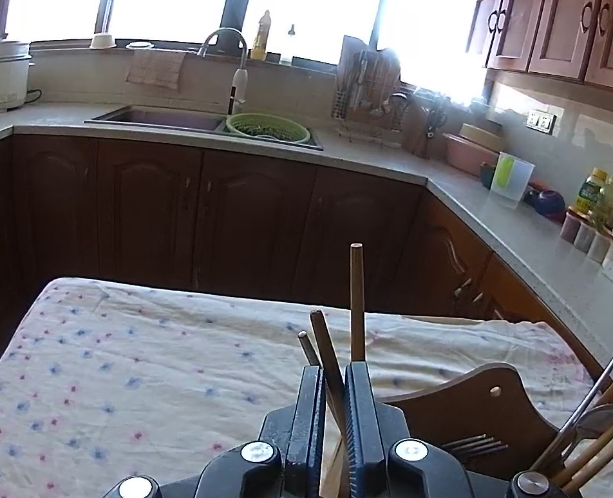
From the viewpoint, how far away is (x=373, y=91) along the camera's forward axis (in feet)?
4.766

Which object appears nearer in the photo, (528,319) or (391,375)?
(391,375)

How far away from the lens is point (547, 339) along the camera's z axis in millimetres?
559

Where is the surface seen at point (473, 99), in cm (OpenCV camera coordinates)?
(81.3, -75.3, 175.0)

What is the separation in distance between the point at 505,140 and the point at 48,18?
2.376 m

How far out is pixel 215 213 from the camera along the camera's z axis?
4.103 feet

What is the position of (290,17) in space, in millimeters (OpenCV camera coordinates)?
(-90, -1080, 1633)

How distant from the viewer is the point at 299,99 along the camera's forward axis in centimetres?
161.5

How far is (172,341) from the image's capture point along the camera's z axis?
16.45 inches

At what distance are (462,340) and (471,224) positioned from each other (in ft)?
1.688

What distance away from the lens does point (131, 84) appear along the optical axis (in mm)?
1516

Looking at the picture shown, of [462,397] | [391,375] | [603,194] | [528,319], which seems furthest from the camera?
[603,194]

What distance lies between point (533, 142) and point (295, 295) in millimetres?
1192

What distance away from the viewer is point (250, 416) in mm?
346

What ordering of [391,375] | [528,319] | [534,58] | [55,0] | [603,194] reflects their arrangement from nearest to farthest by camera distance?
[391,375] → [528,319] → [603,194] → [534,58] → [55,0]

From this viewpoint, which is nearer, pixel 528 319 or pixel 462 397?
pixel 462 397

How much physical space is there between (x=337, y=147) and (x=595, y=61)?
35.57 inches

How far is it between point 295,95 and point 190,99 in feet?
1.468

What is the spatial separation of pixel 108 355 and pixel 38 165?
3.552ft

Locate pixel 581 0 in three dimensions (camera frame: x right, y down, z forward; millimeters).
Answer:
(820, -785, 820)

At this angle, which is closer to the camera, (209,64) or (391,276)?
(391,276)

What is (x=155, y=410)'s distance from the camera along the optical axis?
12.88 inches

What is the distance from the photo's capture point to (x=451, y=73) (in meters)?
1.760
